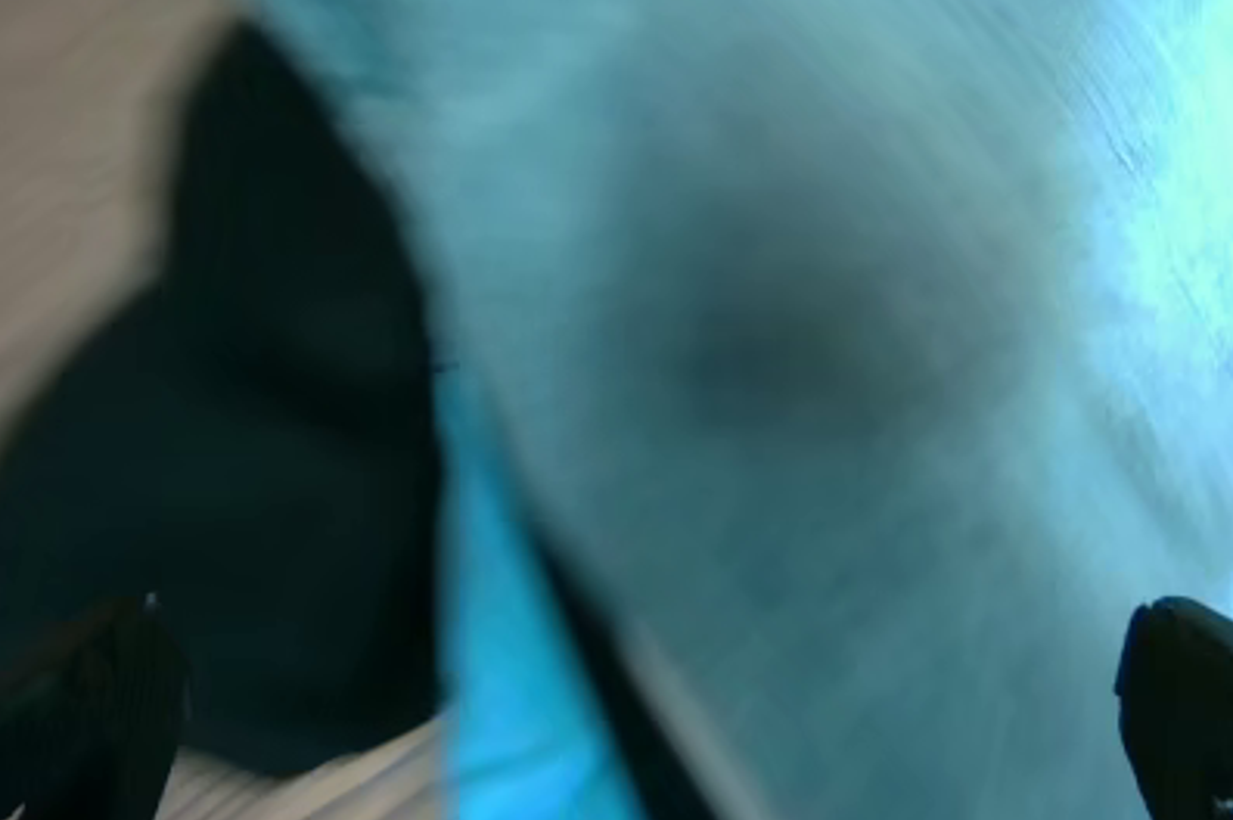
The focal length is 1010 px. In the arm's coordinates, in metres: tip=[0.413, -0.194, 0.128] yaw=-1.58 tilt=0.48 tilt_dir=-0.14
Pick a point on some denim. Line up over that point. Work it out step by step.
Denim: at (992, 104)
Where the gripper would land: (620, 517)
Error right in the image ≈ 0.053 m
Error up in the image ≈ 0.063 m
Image right, in the arm's axes = (cos(yaw), sin(yaw)) = (cos(-1.58), sin(-1.58)) = (-0.009, -1.000)
Image up, in the arm's axes = (-sin(yaw), cos(yaw)) = (1.000, -0.009)
Move = error right · image right + error up · image up = 0.053 · (-0.009, -1.000) + 0.063 · (1.000, -0.009) = (0.063, -0.054) m
New position = tip + move = (0.413, -0.194) + (0.063, -0.054) = (0.476, -0.248) m
Distance to move = √(0.063² + (-0.054)²) = 0.083 m
Lined up already (within 0.02 m)? 0.083 ≥ 0.02, so no
